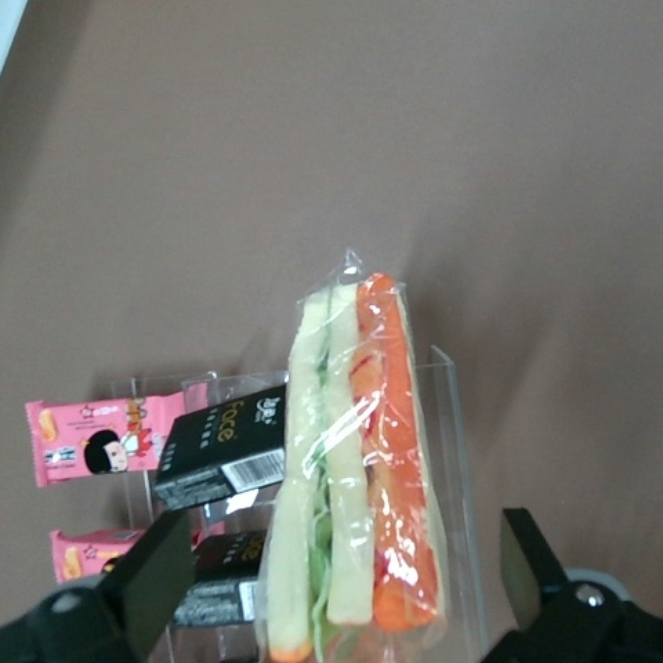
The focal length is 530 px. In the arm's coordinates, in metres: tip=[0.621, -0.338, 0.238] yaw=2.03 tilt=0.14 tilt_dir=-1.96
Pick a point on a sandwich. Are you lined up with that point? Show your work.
Sandwich: at (351, 484)
Where the gripper would land: (357, 499)
Offset right in the picture ~ -0.003 m
Offset up in the picture ~ 0.004 m
Picture right, in the arm's axes = (cos(yaw), sin(yaw)) = (cos(2.03), sin(2.03)) = (-0.443, 0.896)
Picture up, in the arm's axes = (-sin(yaw), cos(yaw)) = (-0.896, -0.443)
Move = offset right * picture right + offset up * picture up = -0.003 * (-0.443, 0.896) + 0.004 * (-0.896, -0.443) = (-0.002, -0.004) m
New position = tip + move = (0.621, -0.338) + (-0.002, -0.004) = (0.619, -0.342) m
Length of the move = sqrt((-0.002)**2 + (-0.004)**2) = 0.004 m
Lined up (within 0.02 m)? 0.004 < 0.02, so yes
